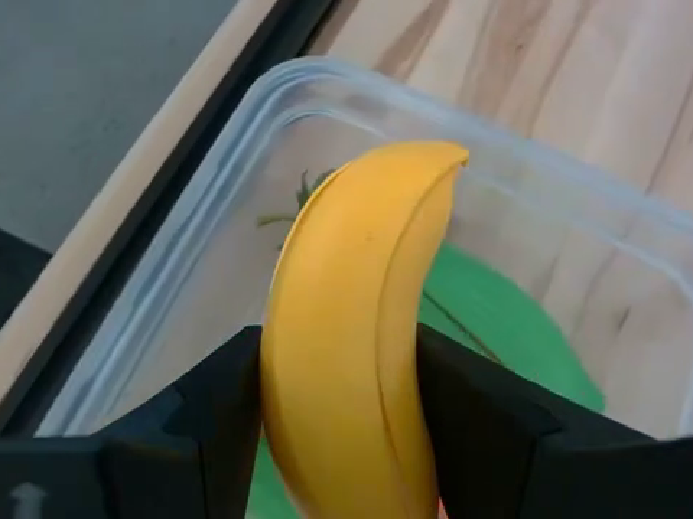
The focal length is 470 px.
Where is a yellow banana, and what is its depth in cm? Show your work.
Pixel: (364, 290)
Opposite edges: (266, 320), (417, 333)
Span in pixels = √((417 − 266)² + (333 − 320)²) = 152 px
True span ≈ 2.9 cm
Depth = focal length × true span ÷ span in pixels = 470 × 2.9 ÷ 152 = 9.0 cm
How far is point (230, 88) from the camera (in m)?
0.203
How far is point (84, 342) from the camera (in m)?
0.179
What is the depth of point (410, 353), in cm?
9.0
